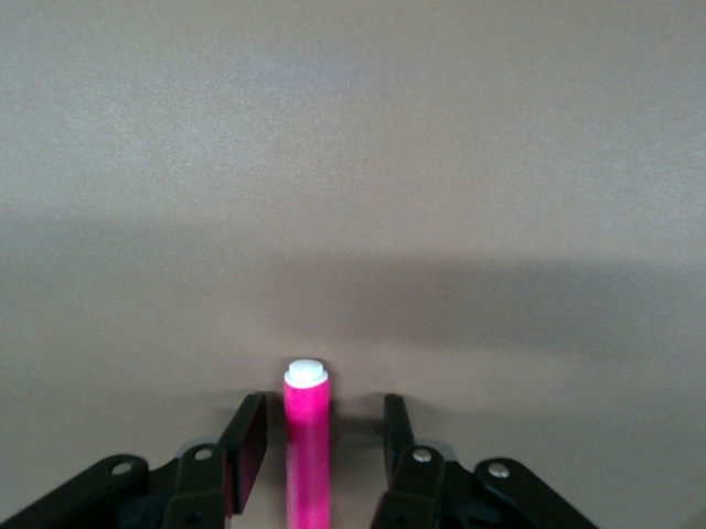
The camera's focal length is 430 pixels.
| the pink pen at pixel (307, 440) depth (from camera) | 14.6 cm |
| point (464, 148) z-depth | 14.4 cm |
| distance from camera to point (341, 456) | 16.0 cm |
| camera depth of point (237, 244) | 15.0 cm |
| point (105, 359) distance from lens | 15.7 cm |
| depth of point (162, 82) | 14.4 cm |
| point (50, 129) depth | 14.7 cm |
